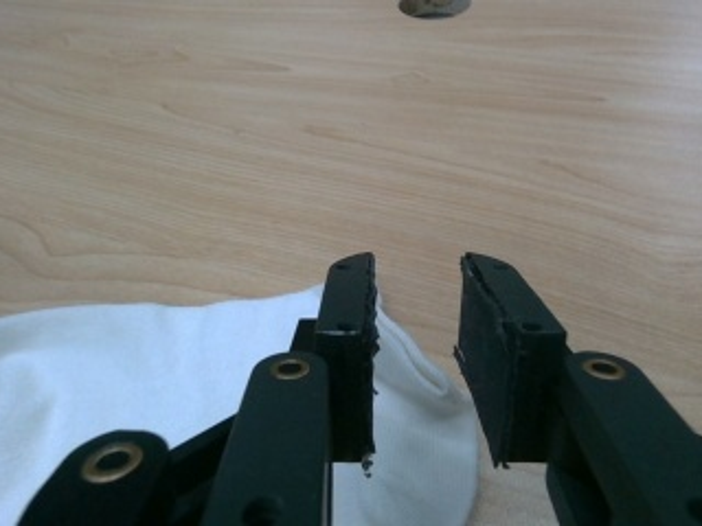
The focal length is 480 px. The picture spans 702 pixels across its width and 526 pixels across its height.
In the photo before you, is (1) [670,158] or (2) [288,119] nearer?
(1) [670,158]

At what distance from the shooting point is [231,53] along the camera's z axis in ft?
0.985

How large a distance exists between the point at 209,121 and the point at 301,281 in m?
0.124

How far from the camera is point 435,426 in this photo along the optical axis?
0.451 ft

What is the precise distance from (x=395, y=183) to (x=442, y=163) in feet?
0.079

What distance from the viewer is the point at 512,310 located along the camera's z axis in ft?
0.255

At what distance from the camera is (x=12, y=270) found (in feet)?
0.653

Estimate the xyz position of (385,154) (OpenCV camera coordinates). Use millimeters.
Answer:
(16, -50, 220)

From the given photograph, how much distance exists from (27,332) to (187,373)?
58 millimetres

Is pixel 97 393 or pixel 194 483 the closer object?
pixel 194 483

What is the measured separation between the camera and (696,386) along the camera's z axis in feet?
0.443

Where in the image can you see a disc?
[435,7]

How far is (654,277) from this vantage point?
0.161 metres

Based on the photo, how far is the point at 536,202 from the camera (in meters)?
0.190

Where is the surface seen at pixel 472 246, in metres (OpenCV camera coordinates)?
(0.046, -0.006, 0.179)

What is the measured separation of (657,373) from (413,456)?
0.078 m

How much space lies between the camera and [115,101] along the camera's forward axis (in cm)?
27.6

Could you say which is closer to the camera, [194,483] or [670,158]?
[194,483]
